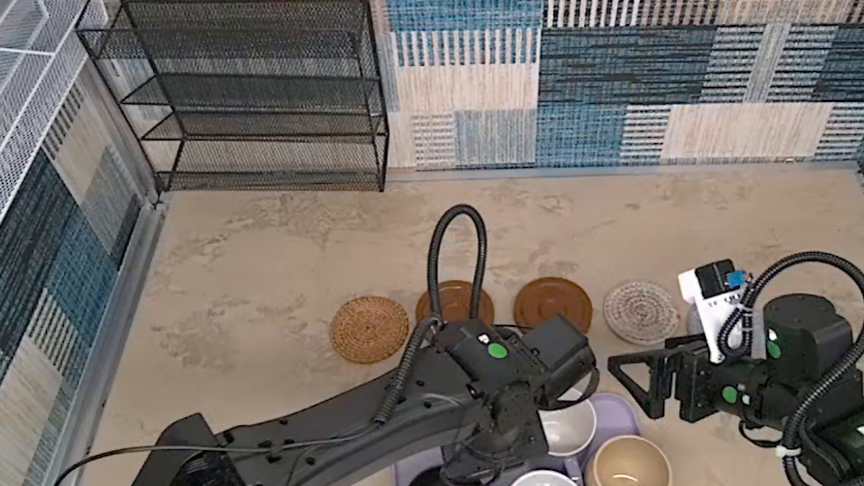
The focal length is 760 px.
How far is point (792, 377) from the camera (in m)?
0.63
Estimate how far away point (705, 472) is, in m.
0.91
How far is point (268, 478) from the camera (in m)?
0.46
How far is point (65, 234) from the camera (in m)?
1.03
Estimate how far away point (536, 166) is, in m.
1.26
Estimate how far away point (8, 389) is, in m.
0.89
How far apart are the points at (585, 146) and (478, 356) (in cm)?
71.8
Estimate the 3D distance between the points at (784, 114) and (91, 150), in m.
1.05
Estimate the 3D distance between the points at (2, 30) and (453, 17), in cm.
54.2
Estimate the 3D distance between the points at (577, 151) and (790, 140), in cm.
34.5
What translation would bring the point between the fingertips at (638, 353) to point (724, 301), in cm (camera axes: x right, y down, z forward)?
6.2, -6.2, -9.2
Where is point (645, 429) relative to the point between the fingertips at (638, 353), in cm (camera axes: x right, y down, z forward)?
3.6, 11.3, 13.8
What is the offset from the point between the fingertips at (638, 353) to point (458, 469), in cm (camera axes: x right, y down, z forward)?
-18.7, 9.9, -8.2
